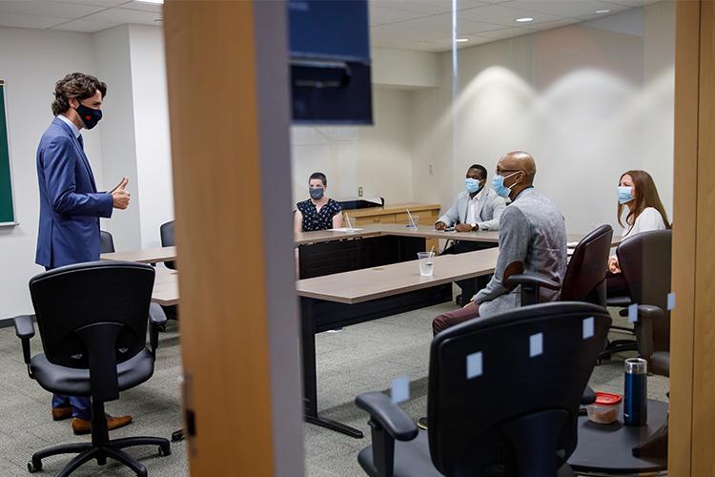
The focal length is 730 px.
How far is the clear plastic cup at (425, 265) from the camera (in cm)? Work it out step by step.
Opposite edges: (426, 251), (426, 277)
True size ≈ 12.1 cm
Size in pixels = 277 − 251 = 26 px
Distance = focal length × true size / size in pixels = 730 × 12.1 / 26 = 339.7 cm
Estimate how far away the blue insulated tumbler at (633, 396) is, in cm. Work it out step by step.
Opposite edges: (635, 357), (635, 426)
True size ≈ 21.9 cm
Size in pixels = 426 − 357 = 69 px
Distance = focal length × true size / size in pixels = 730 × 21.9 / 69 = 231.7 cm
